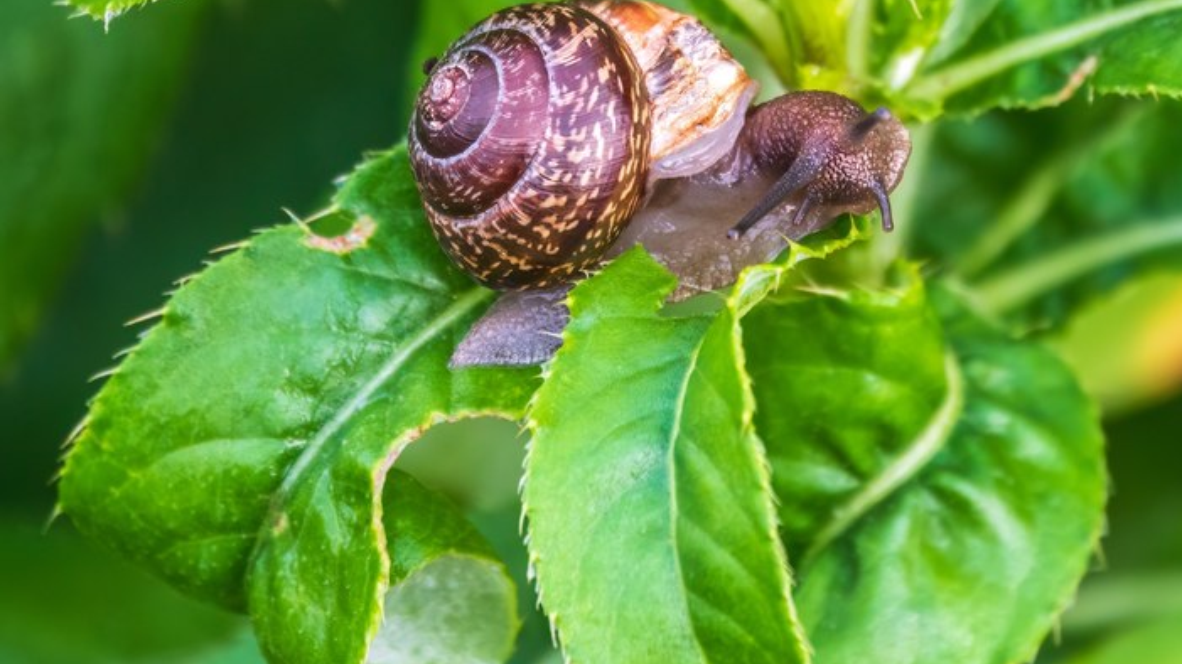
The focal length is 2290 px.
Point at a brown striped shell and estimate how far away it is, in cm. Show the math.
Position in the image: (564, 130)
Opposite edges: (429, 219), (709, 34)
Span in pixels = √((709 - 429)² + (219 - 34)²) = 336 px
True span ≈ 2.1 cm
Depth = focal length × true span / span in pixels = 2290 × 2.1 / 336 = 14.3 cm
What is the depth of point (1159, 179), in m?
0.183
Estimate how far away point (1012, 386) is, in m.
0.156
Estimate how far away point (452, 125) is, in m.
0.142
